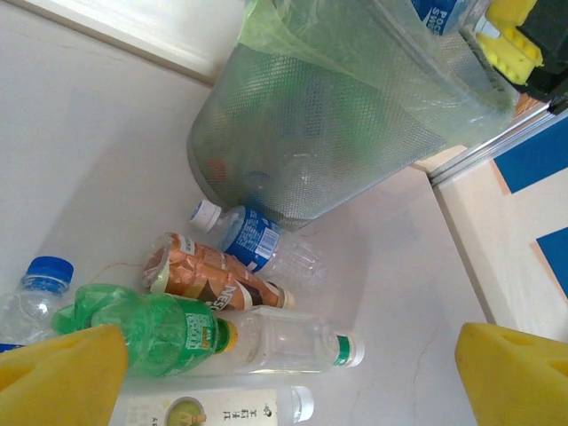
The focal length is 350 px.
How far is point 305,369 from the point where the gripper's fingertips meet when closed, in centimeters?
27.6

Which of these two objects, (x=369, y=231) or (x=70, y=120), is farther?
(x=369, y=231)

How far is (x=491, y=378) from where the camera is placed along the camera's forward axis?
79 millimetres

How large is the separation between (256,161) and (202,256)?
109mm

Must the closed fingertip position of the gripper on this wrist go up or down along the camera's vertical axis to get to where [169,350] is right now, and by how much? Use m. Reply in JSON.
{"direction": "down", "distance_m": 0.062}

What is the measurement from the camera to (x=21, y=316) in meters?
0.234

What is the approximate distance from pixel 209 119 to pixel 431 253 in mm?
519

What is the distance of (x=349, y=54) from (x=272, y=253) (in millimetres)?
208

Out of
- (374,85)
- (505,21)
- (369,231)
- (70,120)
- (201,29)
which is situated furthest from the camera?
(369,231)

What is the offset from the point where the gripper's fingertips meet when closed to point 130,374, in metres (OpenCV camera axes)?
(-0.110, 0.079, 0.150)

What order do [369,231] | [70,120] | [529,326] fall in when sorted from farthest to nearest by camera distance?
[529,326] > [369,231] > [70,120]

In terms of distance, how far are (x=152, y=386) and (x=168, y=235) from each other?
12.3 centimetres

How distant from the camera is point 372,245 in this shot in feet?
1.912

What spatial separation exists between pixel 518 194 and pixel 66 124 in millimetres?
847

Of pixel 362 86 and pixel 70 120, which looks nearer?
pixel 362 86

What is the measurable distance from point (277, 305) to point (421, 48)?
0.269 metres

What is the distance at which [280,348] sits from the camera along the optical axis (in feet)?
1.048

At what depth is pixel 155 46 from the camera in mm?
488

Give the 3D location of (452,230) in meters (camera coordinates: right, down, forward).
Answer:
(0.407, 0.043, 0.843)

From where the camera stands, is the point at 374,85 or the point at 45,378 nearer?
the point at 45,378

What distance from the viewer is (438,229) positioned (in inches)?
29.98

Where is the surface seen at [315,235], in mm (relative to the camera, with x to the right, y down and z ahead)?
(45, 34, 511)

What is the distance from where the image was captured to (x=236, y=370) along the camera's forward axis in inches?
12.71

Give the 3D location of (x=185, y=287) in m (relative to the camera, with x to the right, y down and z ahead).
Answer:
(-0.086, 0.065, 0.300)

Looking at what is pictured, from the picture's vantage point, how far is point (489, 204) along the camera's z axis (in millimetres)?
808

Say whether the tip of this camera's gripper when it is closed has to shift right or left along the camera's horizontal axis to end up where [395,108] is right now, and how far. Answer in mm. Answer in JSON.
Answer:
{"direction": "right", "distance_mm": 83}

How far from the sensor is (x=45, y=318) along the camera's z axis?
0.237 meters
